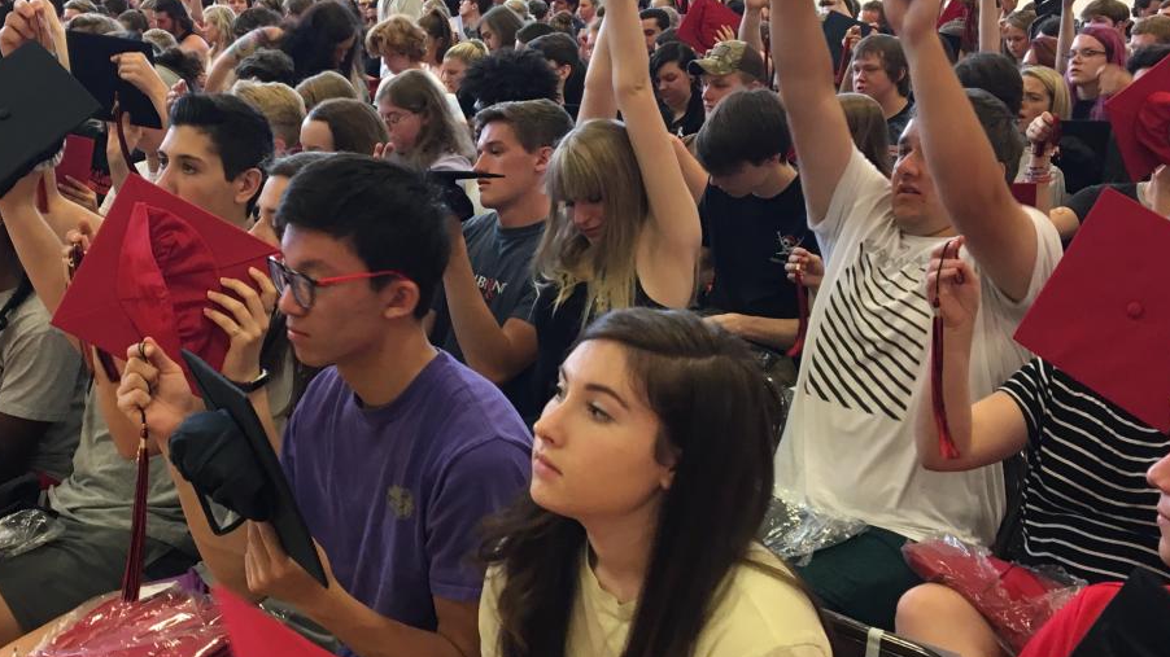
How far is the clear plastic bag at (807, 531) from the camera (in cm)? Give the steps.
Edges: (772, 500), (865, 529)
Real size ≈ 17.6 cm
Apparent size = sqrt((865 - 772)^2 + (529 - 500)^2) = 97 px
Focal length ≈ 1360 px
Distance = focal length * real size / apparent size = 1360 * 17.6 / 97 = 246.8 cm
